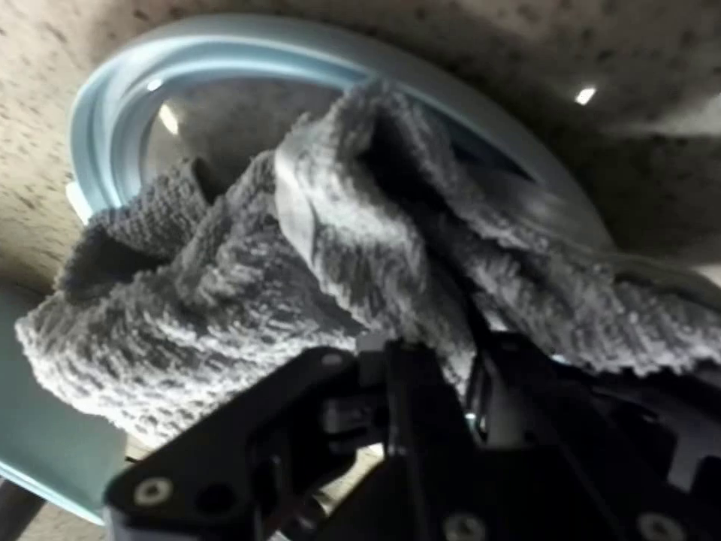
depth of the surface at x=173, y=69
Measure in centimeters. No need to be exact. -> 14 centimeters
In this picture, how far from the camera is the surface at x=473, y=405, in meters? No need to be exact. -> 0.14 meters
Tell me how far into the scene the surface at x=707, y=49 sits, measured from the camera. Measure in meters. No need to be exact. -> 0.10 meters
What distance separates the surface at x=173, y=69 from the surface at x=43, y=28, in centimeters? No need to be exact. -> 6 centimeters
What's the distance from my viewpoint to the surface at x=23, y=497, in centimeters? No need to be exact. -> 49 centimeters
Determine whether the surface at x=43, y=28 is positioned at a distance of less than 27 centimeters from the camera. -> yes
